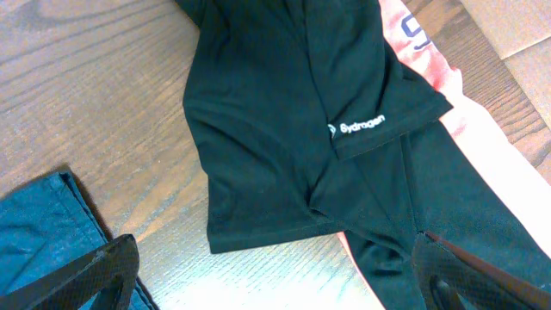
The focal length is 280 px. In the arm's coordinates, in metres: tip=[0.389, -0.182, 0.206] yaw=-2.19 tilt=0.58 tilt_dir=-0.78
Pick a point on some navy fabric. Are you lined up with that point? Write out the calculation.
Navy fabric: at (50, 229)
Spot straight below the gripper: (253, 214)
Offset right in the picture ≈ -0.207 m
Offset up in the picture ≈ -0.016 m
Picture right, in the arm's axes = (cos(yaw), sin(yaw)) = (cos(-2.19), sin(-2.19)) = (-0.580, -0.814)
Picture up, in the arm's axes = (-sin(yaw), cos(yaw)) = (0.814, -0.580)
Move = offset right × picture right + offset up × picture up = -0.207 × (-0.580, -0.814) + (-0.016) × (0.814, -0.580) = (0.107, 0.178) m
Target = tip + move = (0.389, -0.182) + (0.107, 0.178) = (0.496, -0.004) m
Distance to move = √(0.107² + 0.178²) = 0.208 m
Lined up (within 0.02 m)? 0.208 ≥ 0.02, so no
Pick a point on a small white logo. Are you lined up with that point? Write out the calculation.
Small white logo: at (347, 128)
Spot straight below the gripper: (253, 214)
Offset right in the picture ≈ 0.099 m
Offset up in the picture ≈ 0.092 m
Picture right, in the arm's axes = (cos(yaw), sin(yaw)) = (cos(-2.19), sin(-2.19)) = (-0.580, -0.814)
Picture up, in the arm's axes = (-sin(yaw), cos(yaw)) = (0.814, -0.580)
Move = offset right × picture right + offset up × picture up = 0.099 × (-0.580, -0.814) + 0.092 × (0.814, -0.580) = (0.017, -0.134) m
Target = tip + move = (0.389, -0.182) + (0.017, -0.134) = (0.406, -0.316) m
Distance to move = √(0.017² + (-0.134)²) = 0.135 m
Lined up (within 0.02 m)? 0.135 ≥ 0.02, so no
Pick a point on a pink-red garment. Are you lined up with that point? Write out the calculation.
Pink-red garment: at (508, 172)
Spot straight below the gripper: (253, 214)
Offset right in the picture ≈ 0.306 m
Offset up in the picture ≈ 0.049 m
Picture right, in the arm's axes = (cos(yaw), sin(yaw)) = (cos(-2.19), sin(-2.19)) = (-0.580, -0.814)
Picture up, in the arm's axes = (-sin(yaw), cos(yaw)) = (0.814, -0.580)
Move = offset right × picture right + offset up × picture up = 0.306 × (-0.580, -0.814) + 0.049 × (0.814, -0.580) = (-0.138, -0.278) m
Target = tip + move = (0.389, -0.182) + (-0.138, -0.278) = (0.251, -0.460) m
Distance to move = √((-0.138)² + (-0.278)²) = 0.310 m
Lined up (within 0.02 m)? 0.310 ≥ 0.02, so no
